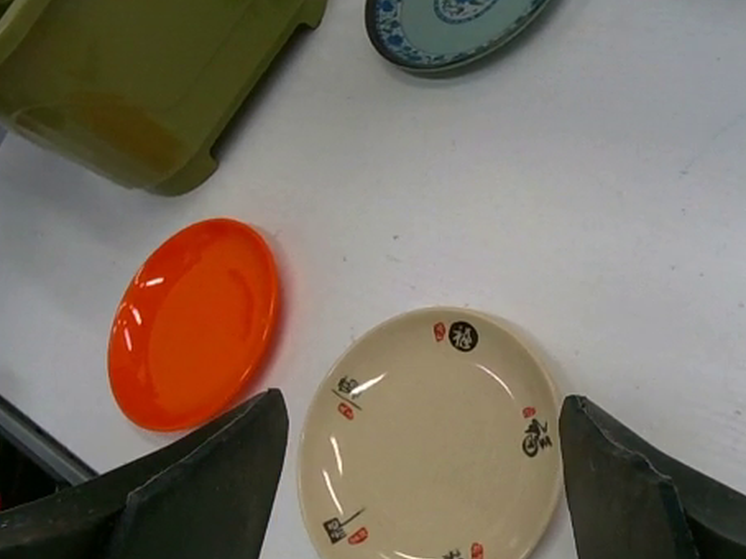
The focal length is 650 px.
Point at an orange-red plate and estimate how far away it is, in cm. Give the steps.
Position in the image: (194, 323)
Edges: (144, 426), (244, 226)
Span in pixels = sqrt((244 - 144)^2 + (426 - 226)^2) = 224 px
Physical span ≈ 14.8 cm
Depth = focal length * physical span / span in pixels = 650 * 14.8 / 224 = 42.9 cm
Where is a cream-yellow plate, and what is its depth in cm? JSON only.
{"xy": [432, 459], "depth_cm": 33.3}
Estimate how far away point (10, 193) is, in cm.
63.6
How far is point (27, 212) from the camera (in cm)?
61.0
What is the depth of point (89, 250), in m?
0.54
